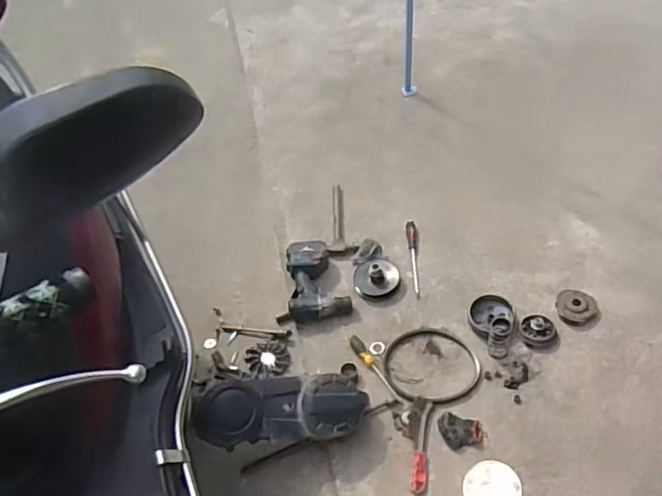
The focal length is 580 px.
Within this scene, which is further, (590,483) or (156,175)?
(156,175)

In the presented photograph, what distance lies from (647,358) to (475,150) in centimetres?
90.1

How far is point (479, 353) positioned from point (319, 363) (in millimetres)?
403

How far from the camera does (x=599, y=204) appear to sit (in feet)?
5.421

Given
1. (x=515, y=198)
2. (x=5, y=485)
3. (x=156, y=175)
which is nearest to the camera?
(x=5, y=485)

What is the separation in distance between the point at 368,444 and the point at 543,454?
1.289 feet

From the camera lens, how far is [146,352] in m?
1.137

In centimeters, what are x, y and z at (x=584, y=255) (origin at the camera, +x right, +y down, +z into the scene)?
(71.8, 2.2, 156.2)

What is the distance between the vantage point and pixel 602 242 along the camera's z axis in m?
1.572

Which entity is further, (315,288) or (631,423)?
(315,288)

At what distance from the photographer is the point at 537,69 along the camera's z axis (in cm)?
222.7

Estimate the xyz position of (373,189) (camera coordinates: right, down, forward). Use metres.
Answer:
(0.140, -0.183, 1.832)

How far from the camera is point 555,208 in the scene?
1.701m

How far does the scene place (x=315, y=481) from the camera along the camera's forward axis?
1286mm

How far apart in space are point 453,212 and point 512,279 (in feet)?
0.996

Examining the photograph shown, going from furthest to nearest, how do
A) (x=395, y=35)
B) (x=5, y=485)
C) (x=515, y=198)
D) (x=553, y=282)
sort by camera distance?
1. (x=395, y=35)
2. (x=515, y=198)
3. (x=553, y=282)
4. (x=5, y=485)

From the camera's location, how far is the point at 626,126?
6.083 ft

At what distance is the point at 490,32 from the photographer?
2.419 m

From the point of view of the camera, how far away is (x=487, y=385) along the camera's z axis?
1.377 meters

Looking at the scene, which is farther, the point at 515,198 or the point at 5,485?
the point at 515,198

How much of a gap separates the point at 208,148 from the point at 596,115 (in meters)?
1.346

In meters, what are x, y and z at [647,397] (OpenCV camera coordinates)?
(0.750, 0.356, 1.286)

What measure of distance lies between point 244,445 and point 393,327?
46.1 cm
